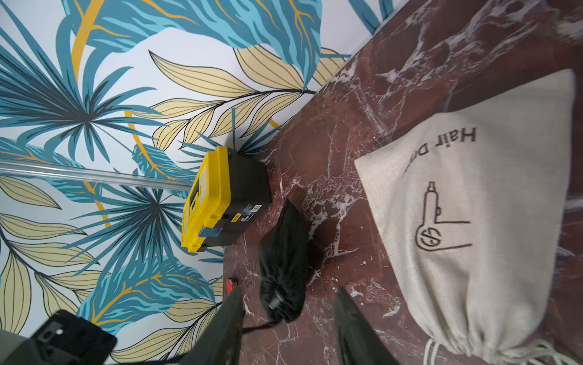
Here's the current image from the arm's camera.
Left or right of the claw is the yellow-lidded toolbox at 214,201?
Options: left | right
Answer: left
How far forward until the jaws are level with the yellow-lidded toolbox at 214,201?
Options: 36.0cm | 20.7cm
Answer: 36.0cm
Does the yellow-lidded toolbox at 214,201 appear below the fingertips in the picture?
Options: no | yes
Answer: no
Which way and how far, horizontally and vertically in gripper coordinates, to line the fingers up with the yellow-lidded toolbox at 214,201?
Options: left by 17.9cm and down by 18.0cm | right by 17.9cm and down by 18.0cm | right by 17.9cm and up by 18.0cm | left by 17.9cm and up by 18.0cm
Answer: left by 17.9cm and down by 18.0cm
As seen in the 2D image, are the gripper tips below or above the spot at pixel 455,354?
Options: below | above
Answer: above
